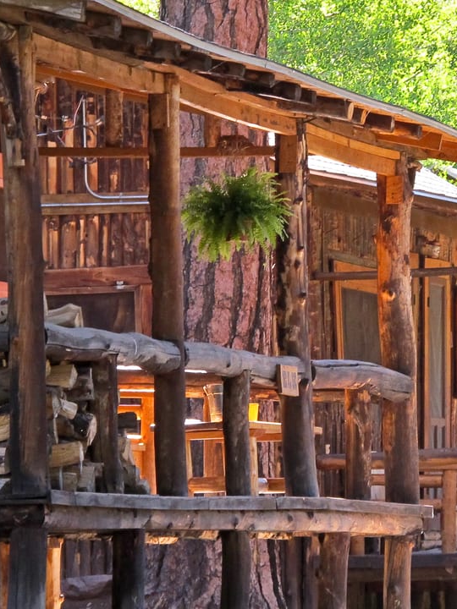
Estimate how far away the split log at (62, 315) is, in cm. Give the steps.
Edges: (44, 316), (83, 316)
True span: about 19.1 cm
Span in the image = 83 - 44 = 39 px
Focal length: about 3620 px
Distance = focal length * true span / span in the image = 3620 * 19.1 / 39 = 1772.9 cm
